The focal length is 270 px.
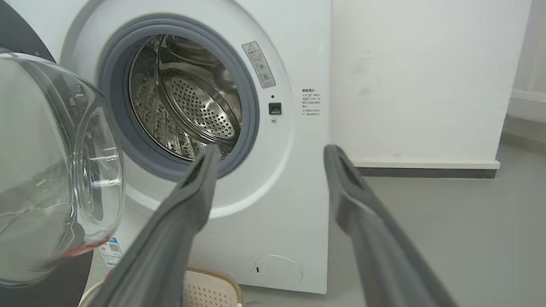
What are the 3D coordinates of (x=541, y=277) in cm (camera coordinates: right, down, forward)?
(66.9, 31.1, 65.8)

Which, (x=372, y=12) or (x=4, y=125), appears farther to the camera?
(x=372, y=12)

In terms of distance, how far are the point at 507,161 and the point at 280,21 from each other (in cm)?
128.7

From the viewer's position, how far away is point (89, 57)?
499 mm

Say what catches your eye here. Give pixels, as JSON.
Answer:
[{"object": "glass bowl", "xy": [16, 161]}]

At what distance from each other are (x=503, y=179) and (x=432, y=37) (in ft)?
2.093

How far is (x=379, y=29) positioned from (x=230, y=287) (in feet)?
2.958

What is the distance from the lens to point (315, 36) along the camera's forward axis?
394 mm

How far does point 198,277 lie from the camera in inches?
23.14

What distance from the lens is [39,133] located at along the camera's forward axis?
312 mm

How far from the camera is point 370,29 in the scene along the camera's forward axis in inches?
35.49

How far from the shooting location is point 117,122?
55.8 cm

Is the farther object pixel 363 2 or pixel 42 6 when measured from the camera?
pixel 363 2

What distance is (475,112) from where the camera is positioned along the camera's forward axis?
95.7cm

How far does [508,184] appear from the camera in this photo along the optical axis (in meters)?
1.017

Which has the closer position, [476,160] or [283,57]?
[283,57]

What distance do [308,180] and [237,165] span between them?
0.482ft

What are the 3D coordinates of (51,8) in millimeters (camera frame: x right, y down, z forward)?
(-404, -263, 444)
